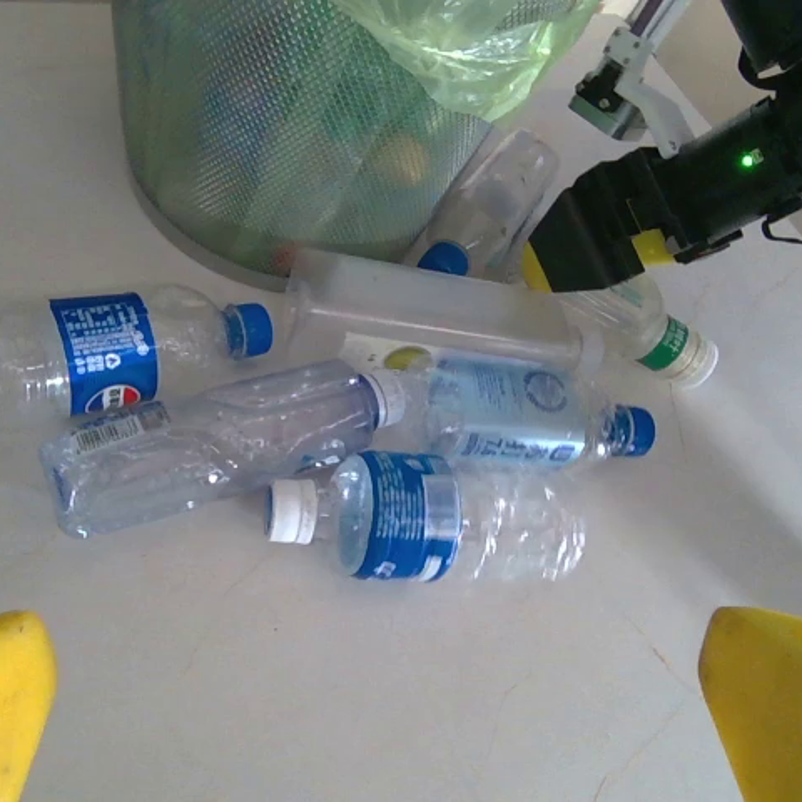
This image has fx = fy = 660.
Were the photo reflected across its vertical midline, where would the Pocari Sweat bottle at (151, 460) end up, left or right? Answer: Right.
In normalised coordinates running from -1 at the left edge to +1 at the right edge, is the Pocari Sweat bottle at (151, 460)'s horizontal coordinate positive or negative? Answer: Negative.
